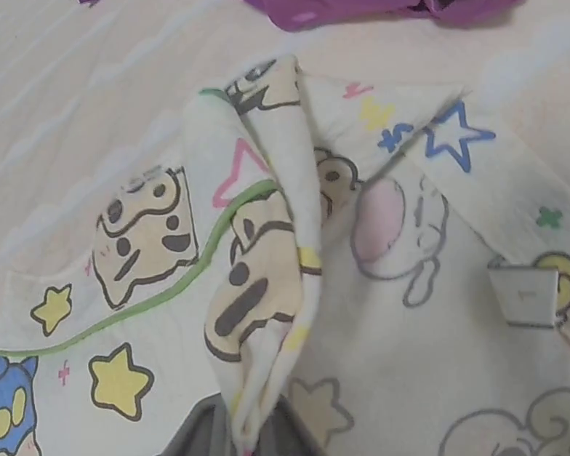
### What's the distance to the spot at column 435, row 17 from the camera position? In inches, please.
5.6 in.

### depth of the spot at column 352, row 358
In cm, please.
11.0 cm.

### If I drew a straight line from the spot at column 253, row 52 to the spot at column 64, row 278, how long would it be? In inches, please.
5.4 in.

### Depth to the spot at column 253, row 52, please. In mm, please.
169 mm.

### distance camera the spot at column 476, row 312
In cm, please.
10.2 cm.

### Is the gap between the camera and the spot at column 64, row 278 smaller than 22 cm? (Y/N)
Y.

